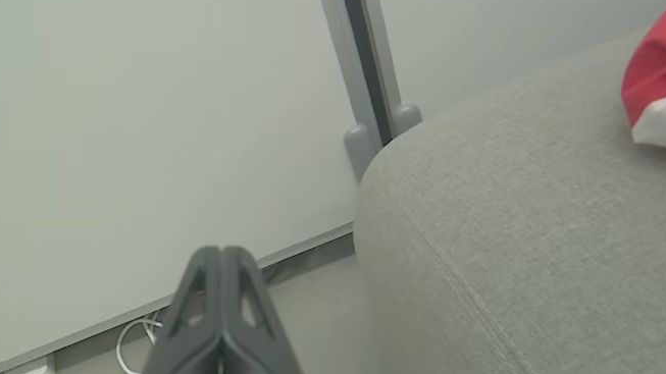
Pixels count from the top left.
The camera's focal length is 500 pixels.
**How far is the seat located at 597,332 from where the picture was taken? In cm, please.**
25.0 cm

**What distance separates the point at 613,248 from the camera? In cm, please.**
28.2 cm

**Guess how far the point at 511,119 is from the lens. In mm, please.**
429 mm

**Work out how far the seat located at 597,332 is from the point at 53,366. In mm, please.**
922 mm

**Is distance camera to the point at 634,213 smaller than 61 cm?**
Yes

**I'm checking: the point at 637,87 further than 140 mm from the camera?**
Yes

